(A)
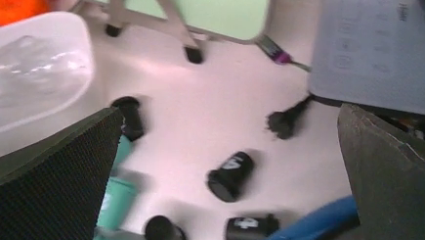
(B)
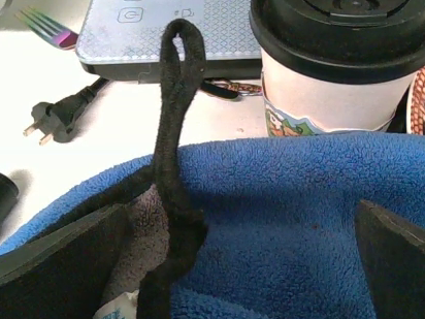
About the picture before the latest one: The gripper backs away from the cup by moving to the right.
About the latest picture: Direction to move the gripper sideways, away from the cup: left.
